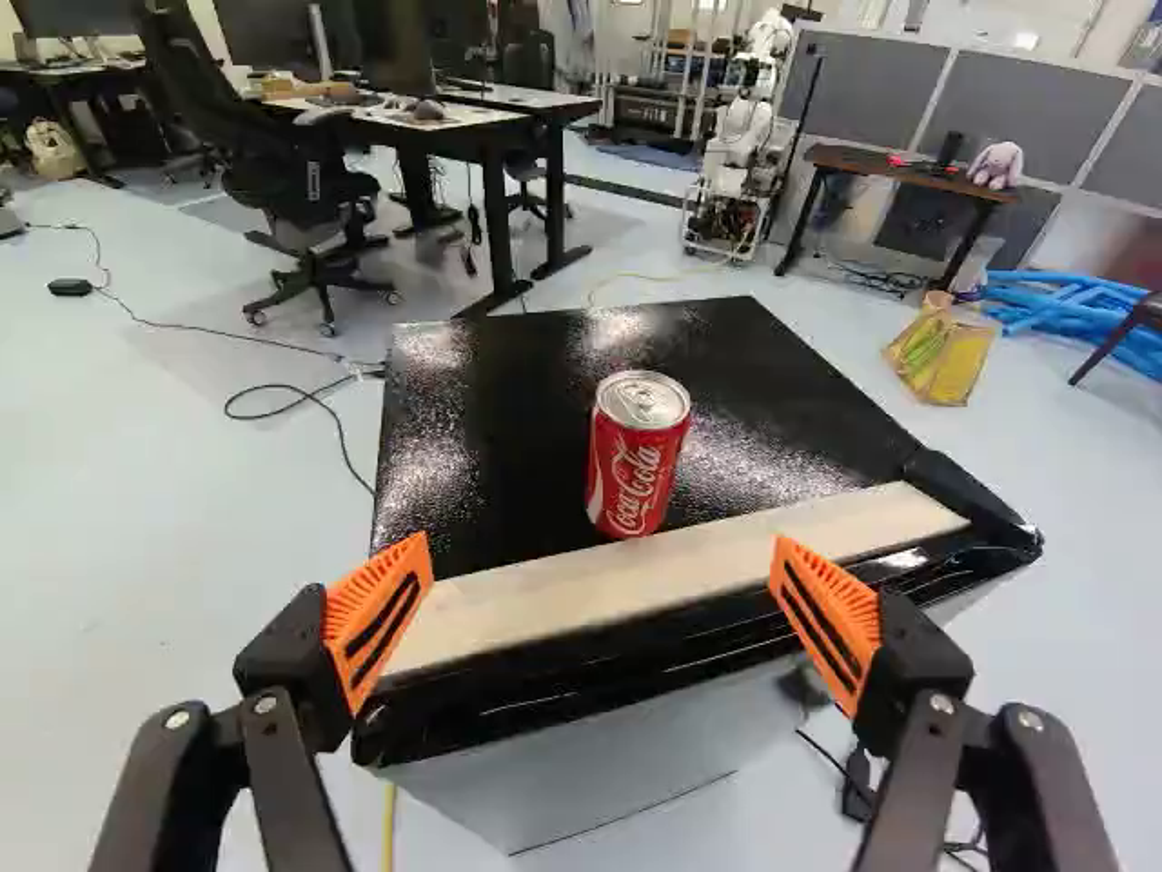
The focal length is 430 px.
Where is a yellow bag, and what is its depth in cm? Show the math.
Position in the image: (937, 355)
Edges: (905, 330), (979, 373)
Span in the image = √((979 − 905)² + (373 − 330)²) = 86 px
Real span ≈ 37.4 cm
Depth = focal length × real span ÷ span in the image = 430 × 37.4 ÷ 86 = 187.0 cm
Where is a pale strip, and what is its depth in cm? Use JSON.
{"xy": [505, 607], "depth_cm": 26.3}
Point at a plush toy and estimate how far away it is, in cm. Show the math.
Position in the image: (999, 164)
Edges: (995, 144), (995, 189)
Span in the image = 189 − 144 = 45 px
Real span ≈ 21.3 cm
Depth = focal length × real span ÷ span in the image = 430 × 21.3 ÷ 45 = 203.5 cm
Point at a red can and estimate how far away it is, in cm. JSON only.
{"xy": [640, 431], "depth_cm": 24.1}
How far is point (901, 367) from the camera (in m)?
2.044
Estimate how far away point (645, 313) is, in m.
0.541
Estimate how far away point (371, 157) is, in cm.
395.9
